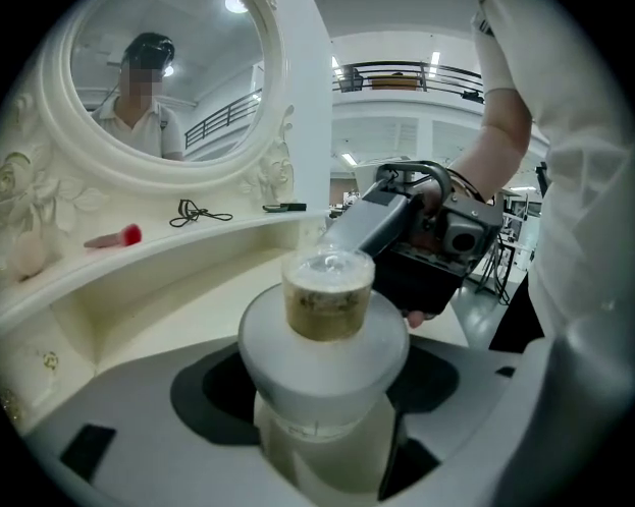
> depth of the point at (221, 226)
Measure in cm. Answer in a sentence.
The depth of the point at (221, 226) is 15.5 cm.
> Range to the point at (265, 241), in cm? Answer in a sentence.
Relative to the camera, the point at (265, 241) sits at a depth of 36.9 cm.
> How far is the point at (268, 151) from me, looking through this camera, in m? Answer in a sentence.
The z-distance from the camera to the point at (268, 151) is 0.328 m.
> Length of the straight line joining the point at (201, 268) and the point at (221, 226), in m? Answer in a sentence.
As the crow flies, the point at (201, 268) to the point at (221, 226) is 0.127 m.
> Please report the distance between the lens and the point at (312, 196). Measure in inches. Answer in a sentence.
The z-distance from the camera to the point at (312, 196) is 25.9 in.
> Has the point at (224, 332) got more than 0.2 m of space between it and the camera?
no
